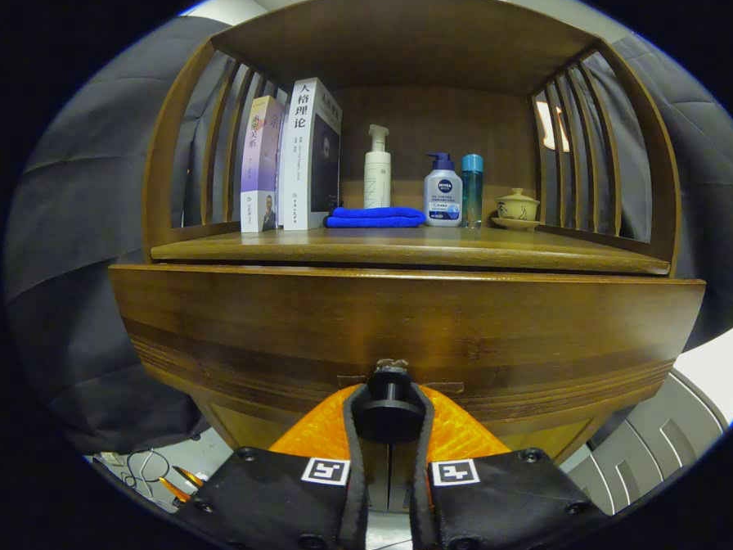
How far off is the dark round knob @ x=389, y=407 from whoever took this picture, in cm? I'd say 11.1 centimeters.
Please tell me the depth of the lidded tea bowl @ x=517, y=208 as seen from the camera. (in cm) About 37.2 centimeters.
What's the z-distance of the surface at x=422, y=313 from the camera, in cm? Somewhere near 14.1 centimeters.
Work out how far the teal bottle @ x=472, y=187 is from the camera's viewpoint. (in cm) 37.9 centimeters from the camera.
